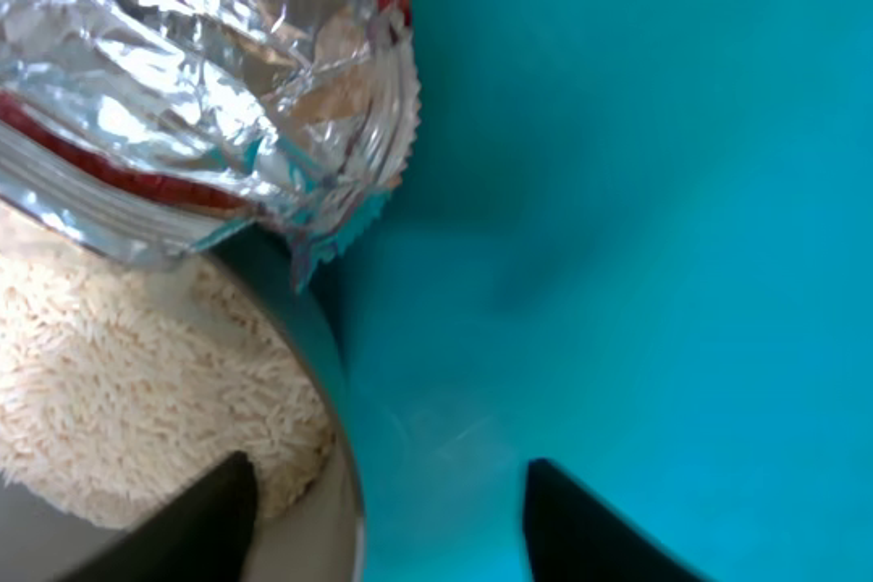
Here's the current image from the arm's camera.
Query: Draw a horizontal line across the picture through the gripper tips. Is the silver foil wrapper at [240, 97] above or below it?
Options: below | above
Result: above
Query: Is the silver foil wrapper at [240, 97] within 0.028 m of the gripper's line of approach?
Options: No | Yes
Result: No
